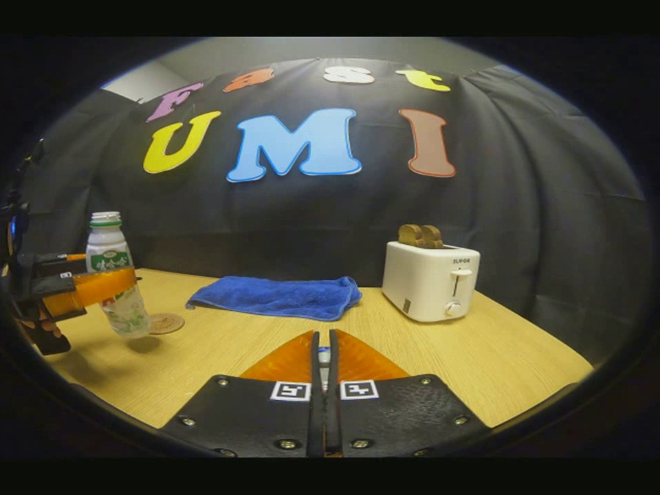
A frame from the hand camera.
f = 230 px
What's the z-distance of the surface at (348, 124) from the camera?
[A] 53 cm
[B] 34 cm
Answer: A
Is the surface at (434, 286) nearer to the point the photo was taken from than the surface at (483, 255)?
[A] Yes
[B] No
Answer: A
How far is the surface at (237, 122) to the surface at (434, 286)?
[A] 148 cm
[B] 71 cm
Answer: B
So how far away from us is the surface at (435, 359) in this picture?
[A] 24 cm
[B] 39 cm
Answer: A
